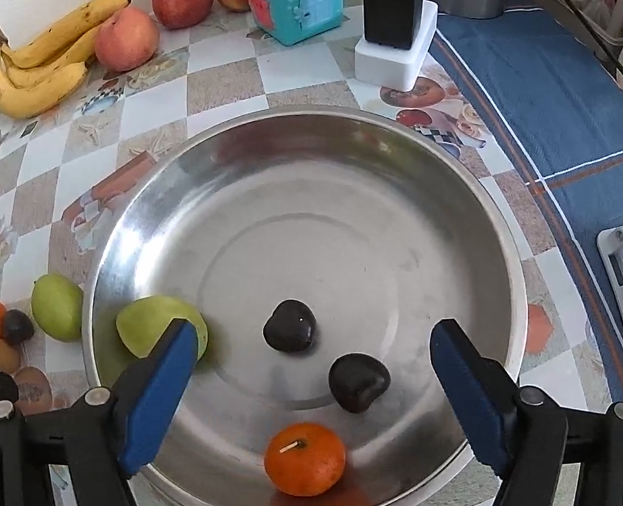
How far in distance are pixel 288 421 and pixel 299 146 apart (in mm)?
161

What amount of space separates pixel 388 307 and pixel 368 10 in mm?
200

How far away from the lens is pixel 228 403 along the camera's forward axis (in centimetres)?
17.5

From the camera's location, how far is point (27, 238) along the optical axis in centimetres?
23.5

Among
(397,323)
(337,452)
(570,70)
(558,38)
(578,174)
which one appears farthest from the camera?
(558,38)

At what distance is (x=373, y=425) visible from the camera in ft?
0.535

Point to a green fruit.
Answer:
(156, 324)

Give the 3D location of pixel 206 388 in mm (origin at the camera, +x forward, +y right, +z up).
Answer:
(178, -56, -74)

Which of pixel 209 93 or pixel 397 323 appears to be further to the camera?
pixel 209 93

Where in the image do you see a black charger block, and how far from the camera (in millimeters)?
(392, 0), 192 millimeters

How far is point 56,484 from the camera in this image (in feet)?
0.509

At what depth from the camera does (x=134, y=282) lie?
197mm

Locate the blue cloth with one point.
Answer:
[546,91]

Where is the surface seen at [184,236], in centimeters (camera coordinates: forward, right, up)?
(21.6, -8.0, 1.0)

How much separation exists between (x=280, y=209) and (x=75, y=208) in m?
0.171

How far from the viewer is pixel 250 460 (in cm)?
15.9

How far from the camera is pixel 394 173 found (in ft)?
0.676

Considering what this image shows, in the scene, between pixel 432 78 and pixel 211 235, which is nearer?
pixel 211 235

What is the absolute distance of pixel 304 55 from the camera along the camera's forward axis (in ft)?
0.917

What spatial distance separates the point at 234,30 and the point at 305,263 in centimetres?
27.0
